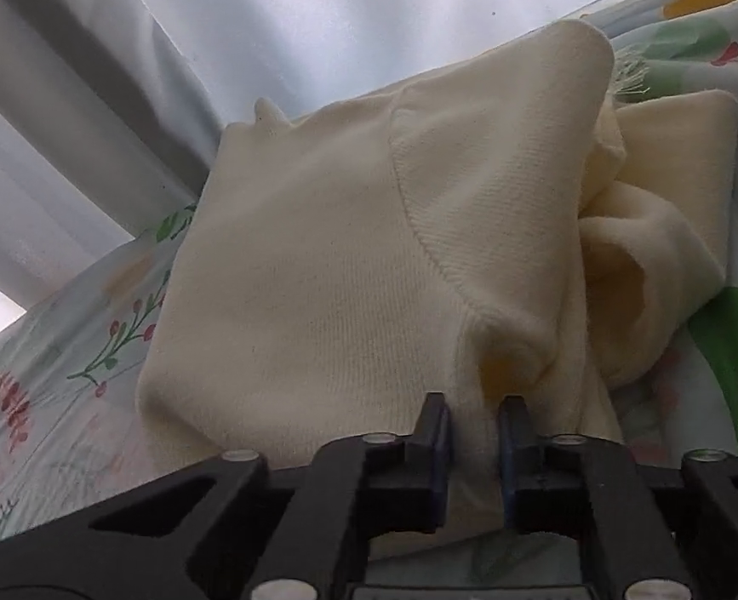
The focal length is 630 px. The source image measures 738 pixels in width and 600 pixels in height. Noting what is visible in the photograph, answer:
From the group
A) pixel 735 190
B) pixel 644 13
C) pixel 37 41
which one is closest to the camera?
pixel 735 190

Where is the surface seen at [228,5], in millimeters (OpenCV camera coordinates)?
(-102, -198, 397)

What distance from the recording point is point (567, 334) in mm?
148

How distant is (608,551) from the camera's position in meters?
0.063

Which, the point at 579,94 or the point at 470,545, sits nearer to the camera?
the point at 579,94

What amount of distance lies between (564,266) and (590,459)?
0.232ft

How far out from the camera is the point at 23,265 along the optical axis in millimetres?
569

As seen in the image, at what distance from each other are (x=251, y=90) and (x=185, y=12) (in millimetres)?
79

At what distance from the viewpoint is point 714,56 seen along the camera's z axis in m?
0.242

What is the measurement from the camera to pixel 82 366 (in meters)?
0.434

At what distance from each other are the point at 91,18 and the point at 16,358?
12.17 inches

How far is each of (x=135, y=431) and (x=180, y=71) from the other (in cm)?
25.7

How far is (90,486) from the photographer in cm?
33.7

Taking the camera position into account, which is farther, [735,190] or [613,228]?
[735,190]

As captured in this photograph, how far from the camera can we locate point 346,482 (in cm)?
8.4

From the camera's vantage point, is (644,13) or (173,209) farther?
(173,209)

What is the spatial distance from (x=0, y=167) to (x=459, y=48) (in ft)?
1.335

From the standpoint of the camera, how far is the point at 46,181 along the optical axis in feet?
1.673

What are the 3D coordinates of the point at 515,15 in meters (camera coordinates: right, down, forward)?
(0.097, -0.198, 0.402)

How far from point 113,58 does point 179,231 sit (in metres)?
0.142

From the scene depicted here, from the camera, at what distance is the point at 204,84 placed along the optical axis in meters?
0.442

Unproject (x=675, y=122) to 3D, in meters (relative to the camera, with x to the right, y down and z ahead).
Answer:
(0.115, -0.067, 0.214)

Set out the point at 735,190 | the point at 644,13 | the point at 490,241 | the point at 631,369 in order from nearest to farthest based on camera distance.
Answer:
the point at 490,241, the point at 631,369, the point at 735,190, the point at 644,13
